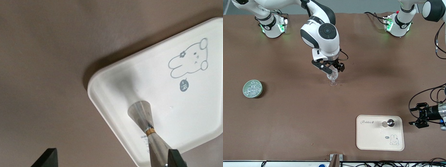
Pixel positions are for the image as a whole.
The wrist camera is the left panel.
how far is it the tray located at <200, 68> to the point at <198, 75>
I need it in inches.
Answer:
The distance from the tray located at <200, 68> to the point at <198, 75> is 0.6 inches.
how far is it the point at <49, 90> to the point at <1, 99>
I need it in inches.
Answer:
The distance from the point at <49, 90> to the point at <1, 99> is 2.3 inches.
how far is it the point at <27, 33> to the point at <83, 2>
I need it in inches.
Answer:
The distance from the point at <27, 33> to the point at <83, 2> is 2.6 inches.
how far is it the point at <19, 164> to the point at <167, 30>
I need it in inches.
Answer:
The distance from the point at <19, 164> to the point at <167, 30> is 12.9 inches.
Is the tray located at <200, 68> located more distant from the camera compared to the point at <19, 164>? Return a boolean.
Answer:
False
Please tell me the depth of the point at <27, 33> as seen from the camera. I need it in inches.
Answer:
The range from the camera to the point at <27, 33> is 8.0 inches.
